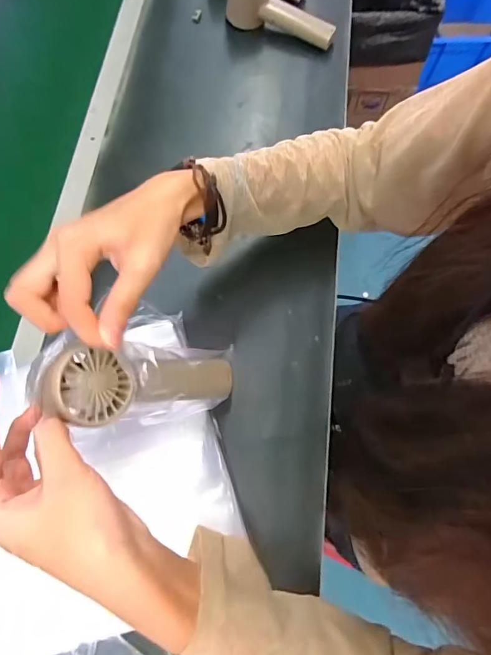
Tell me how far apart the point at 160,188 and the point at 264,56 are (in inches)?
16.10

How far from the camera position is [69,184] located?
1.672 feet

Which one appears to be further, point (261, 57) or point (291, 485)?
point (261, 57)

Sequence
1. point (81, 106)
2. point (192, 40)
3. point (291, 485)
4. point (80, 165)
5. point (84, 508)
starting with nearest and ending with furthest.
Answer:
point (84, 508), point (291, 485), point (80, 165), point (192, 40), point (81, 106)

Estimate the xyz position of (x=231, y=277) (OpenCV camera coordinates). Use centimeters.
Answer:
(-2.0, -6.3, 52.5)

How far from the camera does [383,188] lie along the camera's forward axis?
0.38 meters

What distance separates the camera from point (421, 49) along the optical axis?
838 millimetres

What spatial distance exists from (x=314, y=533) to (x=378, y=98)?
93.0 cm

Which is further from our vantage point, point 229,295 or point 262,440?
point 229,295

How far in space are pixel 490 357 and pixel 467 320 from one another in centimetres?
2.6

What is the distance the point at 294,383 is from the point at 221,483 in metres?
0.12

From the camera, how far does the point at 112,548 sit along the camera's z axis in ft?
0.72

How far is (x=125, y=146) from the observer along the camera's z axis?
49.4 centimetres

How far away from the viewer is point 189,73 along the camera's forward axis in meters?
0.53

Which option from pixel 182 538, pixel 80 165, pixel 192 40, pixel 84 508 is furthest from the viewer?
pixel 192 40

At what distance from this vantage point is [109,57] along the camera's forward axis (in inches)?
21.63

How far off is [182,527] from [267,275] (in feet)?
0.93

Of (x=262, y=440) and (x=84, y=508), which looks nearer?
(x=84, y=508)

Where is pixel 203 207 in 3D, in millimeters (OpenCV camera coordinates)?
(-33, -91, 315)

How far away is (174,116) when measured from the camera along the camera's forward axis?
51.1 cm

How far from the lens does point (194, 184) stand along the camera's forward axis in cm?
30.3

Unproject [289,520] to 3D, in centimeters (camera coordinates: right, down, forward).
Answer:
(3.8, 17.5, 41.1)

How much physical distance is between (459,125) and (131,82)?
38.5cm
